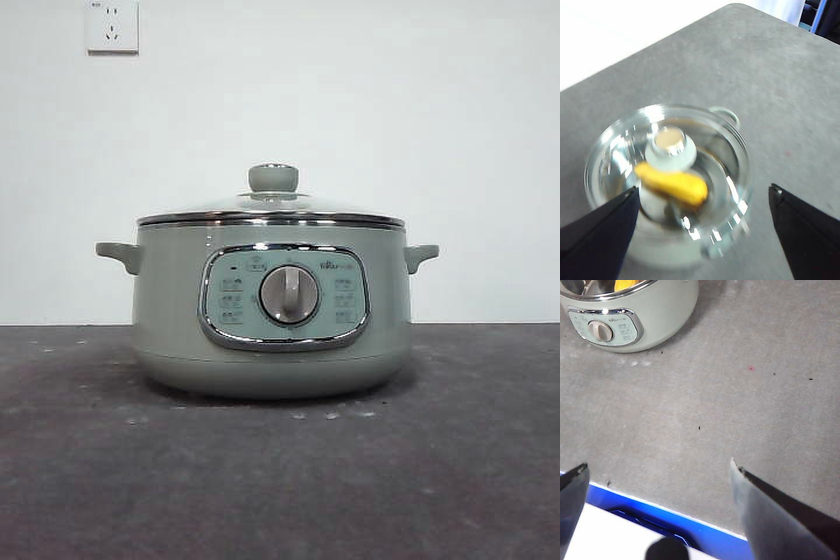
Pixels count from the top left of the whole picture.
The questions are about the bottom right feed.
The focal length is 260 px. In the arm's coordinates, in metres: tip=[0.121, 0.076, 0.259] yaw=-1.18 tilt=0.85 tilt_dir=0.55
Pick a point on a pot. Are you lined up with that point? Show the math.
Pot: pixel (628, 315)
Where the gripper would land, going straight down: (695, 521)
Offset right in the image ≈ -0.078 m
Offset up in the image ≈ 0.275 m
Image right, in the arm's axes = (cos(yaw), sin(yaw)) = (cos(-1.18), sin(-1.18)) = (0.381, -0.925)
Image up, in the arm's axes = (-sin(yaw), cos(yaw)) = (0.925, 0.381)
Move = offset right * image right + offset up * image up = -0.078 * (0.381, -0.925) + 0.275 * (0.925, 0.381) = (0.225, 0.177) m
Target = tip + move = (0.121, 0.076) + (0.225, 0.177) = (0.346, 0.253) m
Length of the move = sqrt(0.225^2 + 0.177^2) = 0.286 m
Lined up (within 0.02 m)? 0.286 >= 0.02, so no
